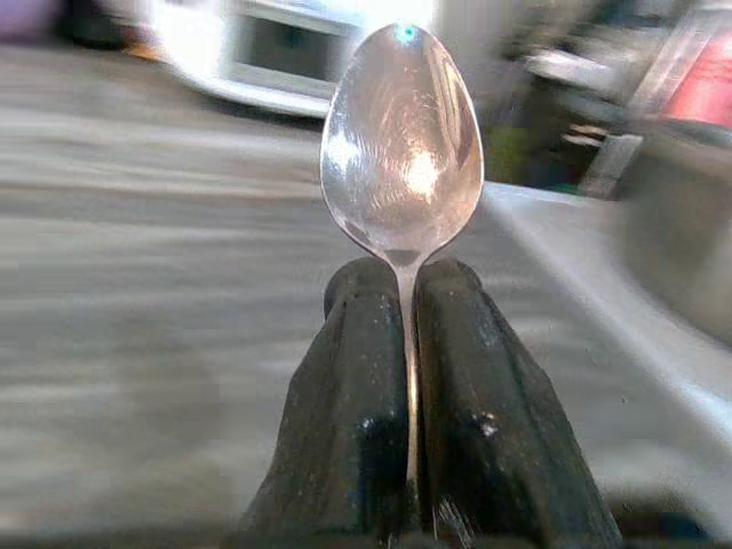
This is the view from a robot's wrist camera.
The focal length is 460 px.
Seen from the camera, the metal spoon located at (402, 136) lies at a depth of 12 centimeters.
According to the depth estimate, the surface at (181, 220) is 31 centimeters from the camera.
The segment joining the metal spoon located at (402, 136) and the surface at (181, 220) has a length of 23 centimeters.
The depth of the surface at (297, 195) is 39 centimeters.
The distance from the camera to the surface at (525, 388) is 6 centimeters.
